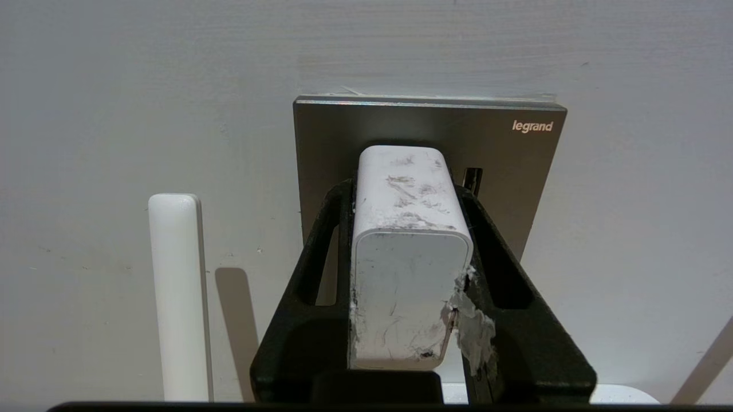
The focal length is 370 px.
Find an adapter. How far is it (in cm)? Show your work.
Position in the image: (409, 252)
Edge pixels: (351, 255), (470, 261)
Apparent span = √((470 - 351)² + (261 - 255)²) = 119 px
Physical span ≈ 2.9 cm
Depth = focal length · physical span / apparent span = 370 · 2.9 / 119 = 9.0 cm
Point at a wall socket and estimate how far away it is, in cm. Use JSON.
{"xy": [401, 129], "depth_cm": 11.7}
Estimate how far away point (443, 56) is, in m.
0.116
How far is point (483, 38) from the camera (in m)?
0.113
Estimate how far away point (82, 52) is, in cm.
11.5
